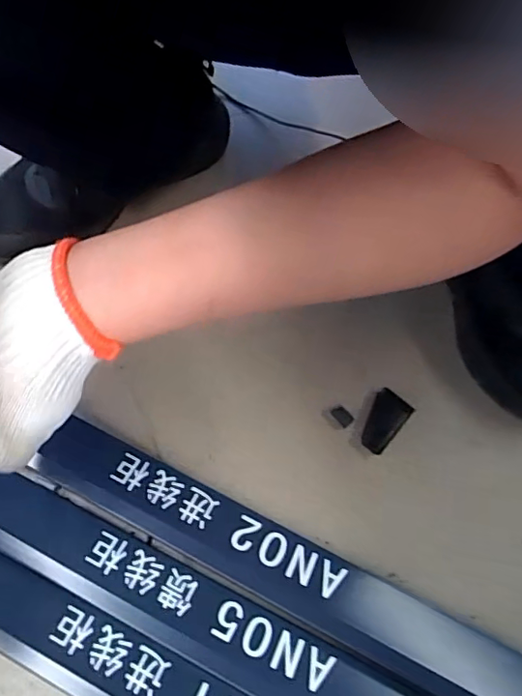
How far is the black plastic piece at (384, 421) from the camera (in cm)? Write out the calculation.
Opposite edges: (399, 396), (361, 445)
Physical size ≈ 5.7 cm
Apparent size = sqrt((399 - 361)^2 + (445 - 396)^2) = 62 px
Focal length ≈ 540 px
Distance = focal length * physical size / apparent size = 540 * 5.7 / 62 = 49.6 cm
